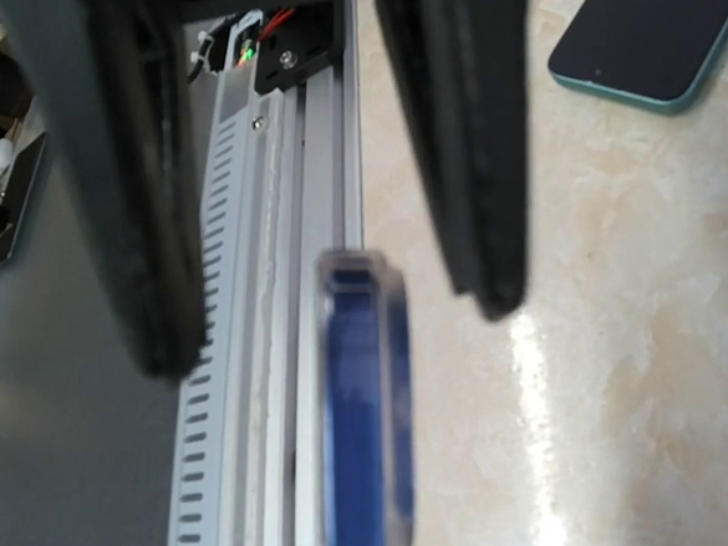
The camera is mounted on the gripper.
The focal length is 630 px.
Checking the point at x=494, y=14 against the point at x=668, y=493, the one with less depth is the point at x=494, y=14.
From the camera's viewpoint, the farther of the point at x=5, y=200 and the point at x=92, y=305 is the point at x=5, y=200.
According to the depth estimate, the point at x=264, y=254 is 35.7 centimetres from the camera.
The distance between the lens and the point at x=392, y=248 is 30.4 centimetres.
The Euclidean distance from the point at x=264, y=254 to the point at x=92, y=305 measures 18.5 centimetres.
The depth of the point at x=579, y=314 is 23.5 centimetres.
